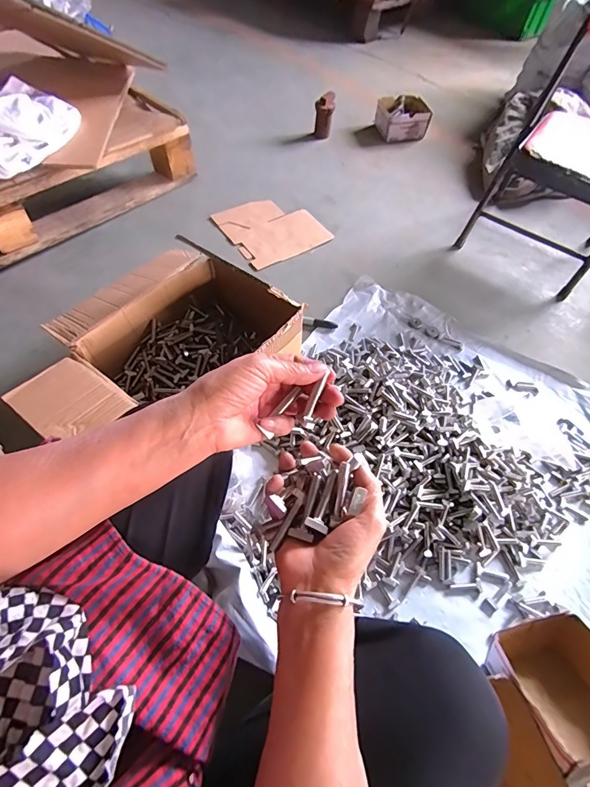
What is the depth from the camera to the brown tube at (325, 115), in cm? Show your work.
Opposite edges: (325, 92), (323, 139)
Actual span across the line of sight ≈ 16.3 cm
Span in pixels = √((325 - 323)² + (139 - 92)²) = 47 px
Focal length ≈ 390 px
Distance from the camera = focal length × actual span / span in pixels = 390 × 16.3 / 47 = 135.3 cm
